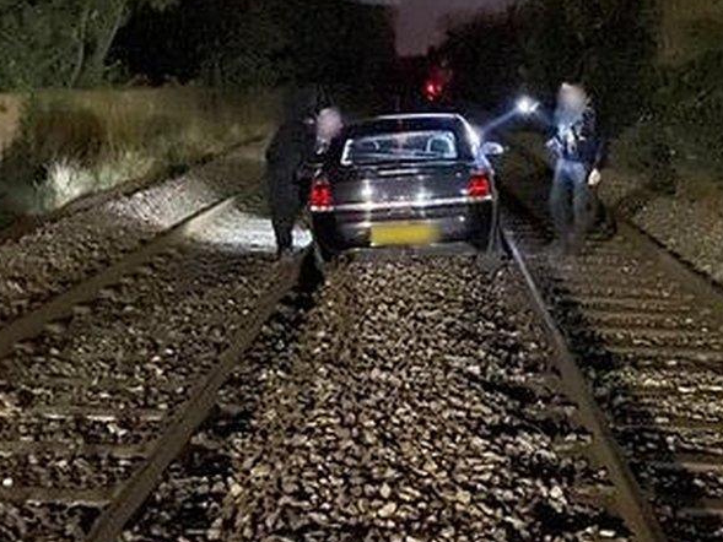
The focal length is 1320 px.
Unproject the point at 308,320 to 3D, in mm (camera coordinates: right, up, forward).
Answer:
(-429, -405, 10847)

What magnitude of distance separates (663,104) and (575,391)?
55.1 ft

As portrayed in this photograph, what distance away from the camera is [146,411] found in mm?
7894

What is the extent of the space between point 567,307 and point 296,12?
48491mm

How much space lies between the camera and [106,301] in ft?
38.1

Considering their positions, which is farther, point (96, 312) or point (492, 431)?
point (96, 312)

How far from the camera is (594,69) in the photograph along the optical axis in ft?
104

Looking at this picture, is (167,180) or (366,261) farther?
(167,180)

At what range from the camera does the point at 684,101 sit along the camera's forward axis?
21.5m

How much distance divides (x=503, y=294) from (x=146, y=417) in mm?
4829

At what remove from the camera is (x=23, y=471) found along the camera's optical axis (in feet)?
22.2

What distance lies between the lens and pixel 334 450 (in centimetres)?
705

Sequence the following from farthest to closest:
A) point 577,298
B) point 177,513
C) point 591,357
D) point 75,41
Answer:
point 75,41, point 577,298, point 591,357, point 177,513

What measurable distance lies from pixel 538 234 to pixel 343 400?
29.3ft

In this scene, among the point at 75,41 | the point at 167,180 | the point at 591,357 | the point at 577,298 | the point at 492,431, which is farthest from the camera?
the point at 75,41

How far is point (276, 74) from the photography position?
5357cm

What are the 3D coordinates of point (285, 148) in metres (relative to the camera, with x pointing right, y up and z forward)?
(-0.82, 1.32, 14.30)

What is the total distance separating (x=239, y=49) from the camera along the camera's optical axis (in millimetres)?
50972

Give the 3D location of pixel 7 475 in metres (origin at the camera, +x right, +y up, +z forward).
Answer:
(-1.75, -1.02, 6.72)

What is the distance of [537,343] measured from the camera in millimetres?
9683

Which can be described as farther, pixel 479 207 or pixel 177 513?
pixel 479 207

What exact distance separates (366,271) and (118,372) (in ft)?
15.7

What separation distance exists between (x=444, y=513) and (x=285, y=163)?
8432 mm
